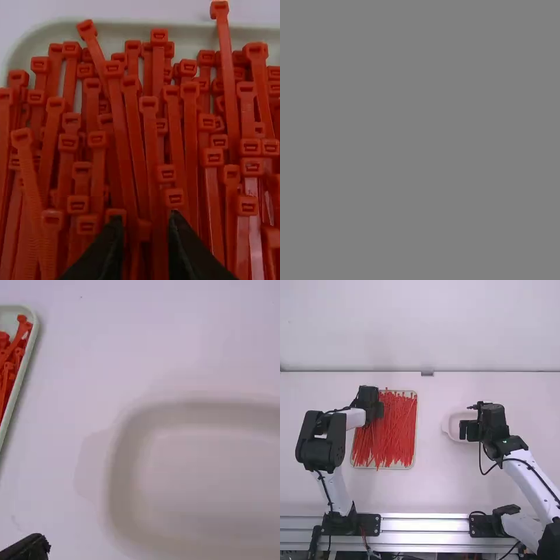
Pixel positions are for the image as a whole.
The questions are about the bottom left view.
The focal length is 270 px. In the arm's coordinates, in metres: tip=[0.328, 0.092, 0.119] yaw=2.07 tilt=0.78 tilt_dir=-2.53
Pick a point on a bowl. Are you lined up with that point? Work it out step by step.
Bowl: pixel (219, 480)
Where the gripper would land, going straight down: (197, 541)
Error right in the picture ≈ 0.022 m
Error up in the picture ≈ 0.054 m
Picture right, in the arm's axes = (cos(yaw), sin(yaw)) = (cos(2.07), sin(2.07)) = (-0.479, 0.878)
Picture up, in the arm's axes = (-sin(yaw), cos(yaw)) = (-0.878, -0.479)
Move = error right · picture right + error up · picture up = 0.022 · (-0.479, 0.878) + 0.054 · (-0.878, -0.479) = (-0.058, -0.007) m
Goal = tip + move = (0.328, 0.092) + (-0.058, -0.007) = (0.270, 0.085) m
Distance to move = √((-0.058)² + (-0.007)²) = 0.058 m
Lined up (within 0.02 m)? 0.058 ≥ 0.02, so no
